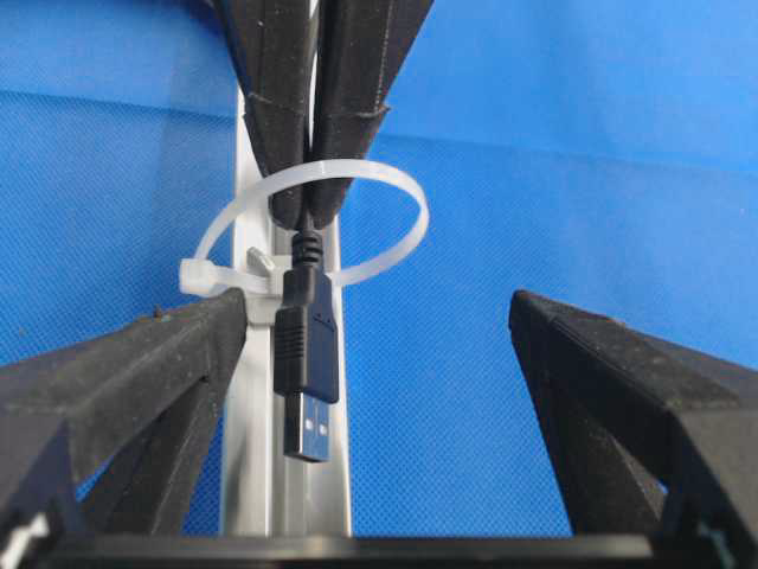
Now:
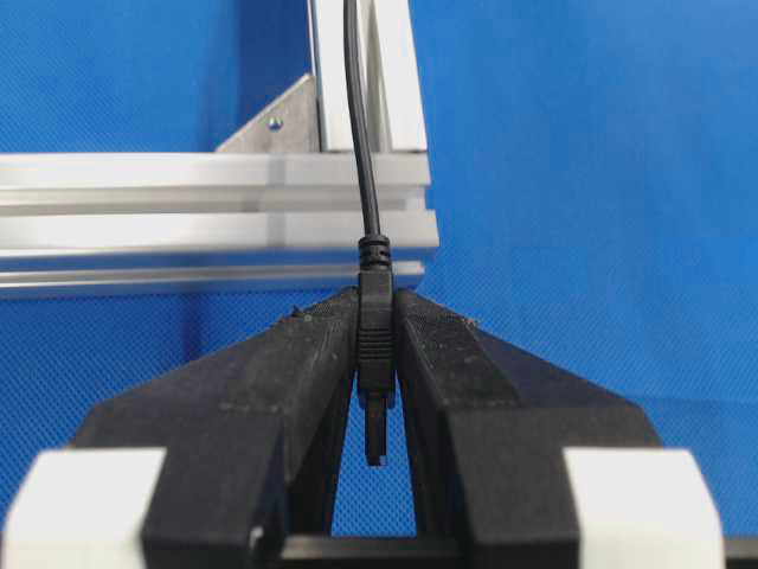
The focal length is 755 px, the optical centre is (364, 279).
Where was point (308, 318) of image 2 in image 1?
on the gripper
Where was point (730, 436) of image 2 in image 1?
out of view
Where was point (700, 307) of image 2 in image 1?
out of view
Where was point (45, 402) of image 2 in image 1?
out of view
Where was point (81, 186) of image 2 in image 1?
out of view
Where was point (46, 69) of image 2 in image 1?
out of view
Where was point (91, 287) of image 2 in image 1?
out of view
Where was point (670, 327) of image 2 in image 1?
out of view
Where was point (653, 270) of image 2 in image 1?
out of view
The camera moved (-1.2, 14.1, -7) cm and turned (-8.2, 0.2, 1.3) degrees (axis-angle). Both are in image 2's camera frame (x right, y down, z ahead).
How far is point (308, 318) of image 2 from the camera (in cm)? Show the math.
Match in image 1: it moves with the camera, so can't triangulate
Estimated depth ≈ 12.2 cm
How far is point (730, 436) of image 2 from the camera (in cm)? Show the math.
Match in image 1: out of view, so can't triangulate
Estimated depth ≈ 22.2 cm
